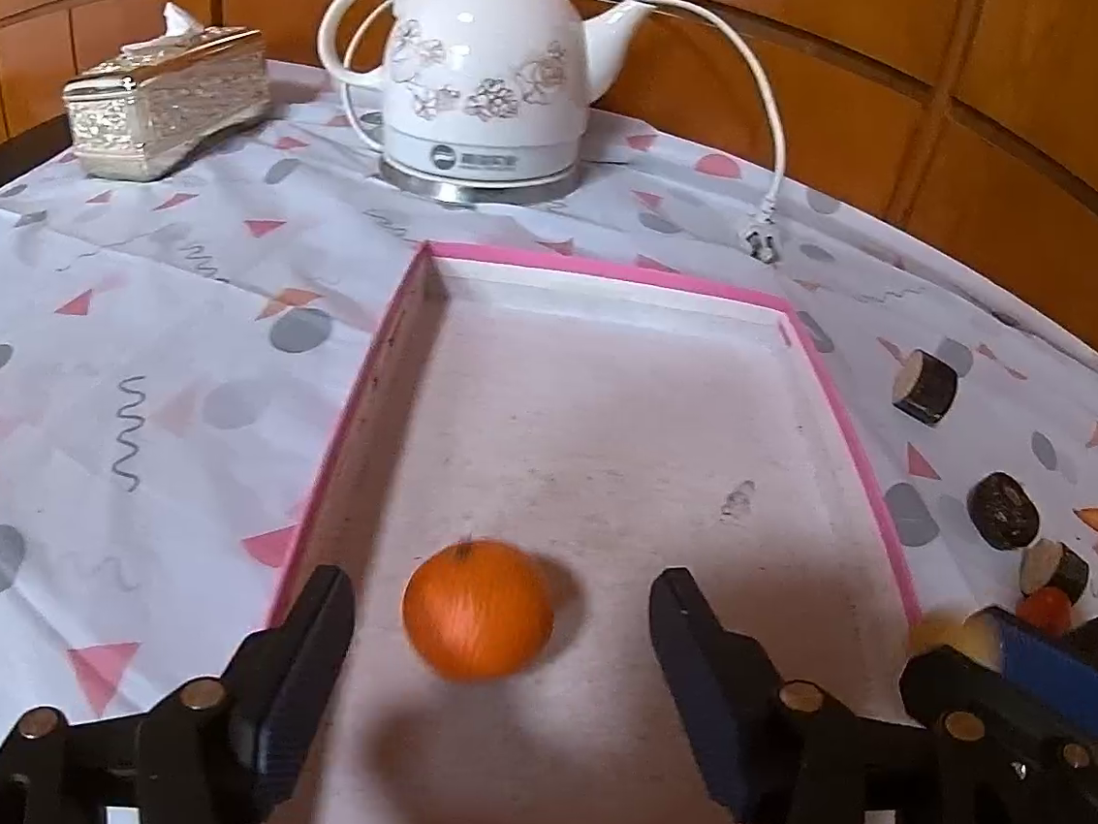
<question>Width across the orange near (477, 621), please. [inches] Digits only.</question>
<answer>1.6</answer>
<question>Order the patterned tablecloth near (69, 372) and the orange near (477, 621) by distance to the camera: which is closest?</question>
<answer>orange</answer>
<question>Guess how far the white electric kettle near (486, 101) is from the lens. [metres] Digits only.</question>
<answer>0.335</answer>
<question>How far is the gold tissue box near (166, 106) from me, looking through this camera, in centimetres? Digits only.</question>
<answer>37.7</answer>
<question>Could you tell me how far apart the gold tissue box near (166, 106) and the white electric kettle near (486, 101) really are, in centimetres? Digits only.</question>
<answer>26.9</answer>
